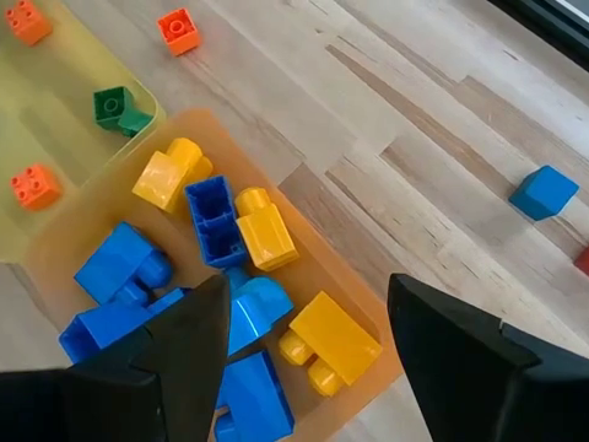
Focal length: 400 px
The glossy blue plastic block near 125,269 is fixed in place; which horizontal direction should the tiny blue brick near 542,195 be shifted to reach it?
Answer: Left
Answer down or up: on screen, which way is the tiny blue brick near 542,195 from the glossy blue plastic block near 125,269?
Answer: Up
Suppose the gripper extends 10 inches forward. Do the fingertips end up beyond the point level with the glossy blue plastic block near 125,269? Answer yes or no.
Answer: Yes
